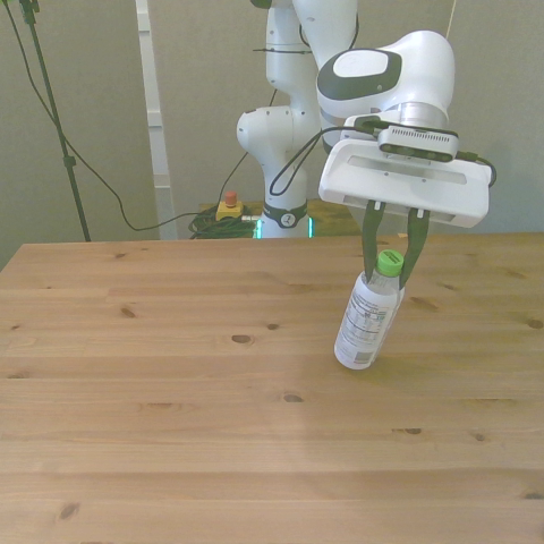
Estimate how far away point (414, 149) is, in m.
0.54
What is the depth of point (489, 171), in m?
0.55
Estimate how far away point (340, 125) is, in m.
0.63
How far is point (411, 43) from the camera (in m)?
0.58
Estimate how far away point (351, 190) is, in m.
0.55
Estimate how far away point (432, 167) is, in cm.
54.6
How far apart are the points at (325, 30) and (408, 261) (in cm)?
42.8
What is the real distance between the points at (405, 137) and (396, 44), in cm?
15.0
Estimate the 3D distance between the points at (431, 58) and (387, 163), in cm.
14.6
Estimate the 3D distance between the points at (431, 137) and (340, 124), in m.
0.13
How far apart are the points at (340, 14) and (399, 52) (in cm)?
17.1
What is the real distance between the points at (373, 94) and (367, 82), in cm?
1.7
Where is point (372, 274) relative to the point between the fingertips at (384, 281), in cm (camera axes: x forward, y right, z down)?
-0.7, -1.7, -0.8
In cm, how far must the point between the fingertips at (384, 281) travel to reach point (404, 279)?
2.2
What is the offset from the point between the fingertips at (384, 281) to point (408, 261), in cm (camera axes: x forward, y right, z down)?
-0.8, 2.5, -2.4
